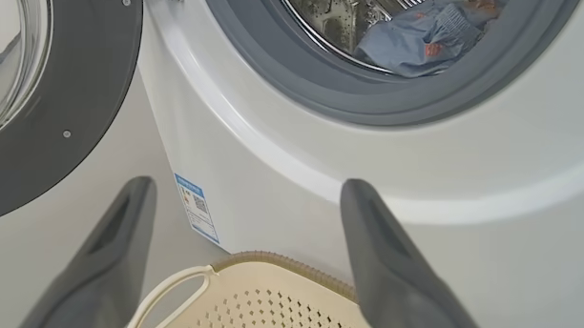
What's the depth of the surface at (237,258) in this frame in meters? Return JSON.
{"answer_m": 0.515}
Let me know whether the surface at (13,106) is farther from the camera than 0.95m. Return JSON.
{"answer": false}
What is the true 3D distance from the surface at (253,246) to the surface at (248,142) in meters? Return JSON.
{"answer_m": 0.174}
How far is the surface at (275,159) from me, looking through this camera in meters? Return JSON.
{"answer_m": 0.490}
The surface at (334,180) and the surface at (253,246): which of them is farther from the lens? Return JSON.
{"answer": "surface at (253,246)"}
Which of the two, the surface at (365,257) or the surface at (248,142), is further from the camera? Return JSON.
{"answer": "surface at (248,142)"}
Taking depth into account, what's the distance between the surface at (275,159) and the surface at (237,258) in meters? Return JSON.
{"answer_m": 0.120}
